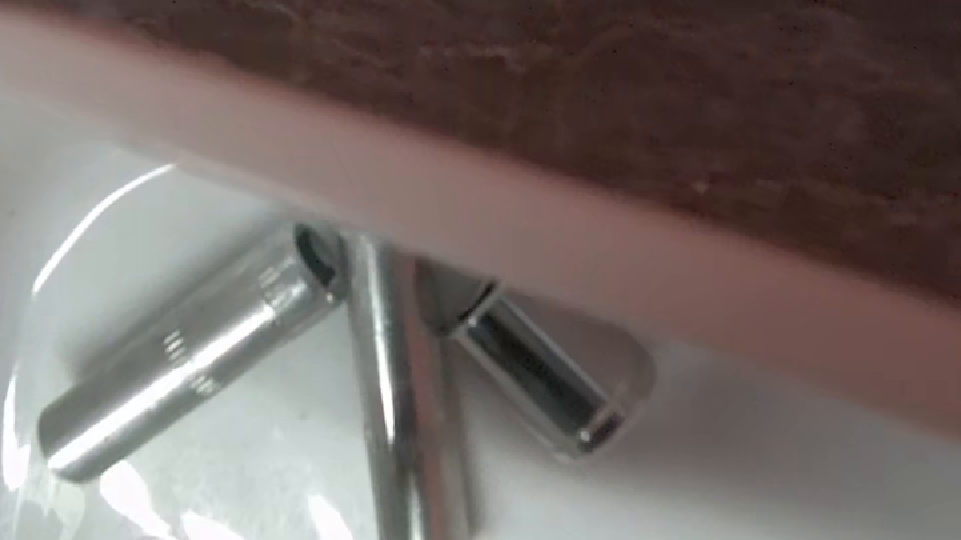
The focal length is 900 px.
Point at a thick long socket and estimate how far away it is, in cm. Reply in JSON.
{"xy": [187, 362], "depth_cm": 12.3}
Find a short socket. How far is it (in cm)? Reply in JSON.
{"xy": [533, 375], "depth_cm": 11.3}
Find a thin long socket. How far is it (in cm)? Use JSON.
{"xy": [416, 444], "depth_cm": 11.7}
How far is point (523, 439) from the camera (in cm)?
12.0
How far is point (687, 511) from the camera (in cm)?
11.7
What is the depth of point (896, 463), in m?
0.110
